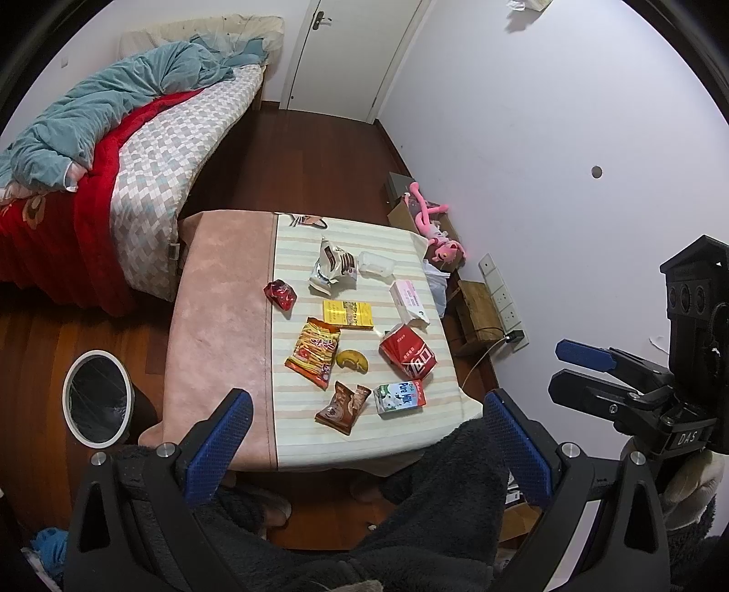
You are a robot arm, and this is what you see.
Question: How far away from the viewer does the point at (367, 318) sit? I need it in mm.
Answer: 566 mm

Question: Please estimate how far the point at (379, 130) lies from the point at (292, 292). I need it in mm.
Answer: 2471 mm

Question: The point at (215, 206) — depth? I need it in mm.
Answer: 1168 mm

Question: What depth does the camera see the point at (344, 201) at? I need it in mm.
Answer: 1502 mm

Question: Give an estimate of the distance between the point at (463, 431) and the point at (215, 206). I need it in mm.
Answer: 1377 mm

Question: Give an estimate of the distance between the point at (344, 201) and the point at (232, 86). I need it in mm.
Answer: 985 mm

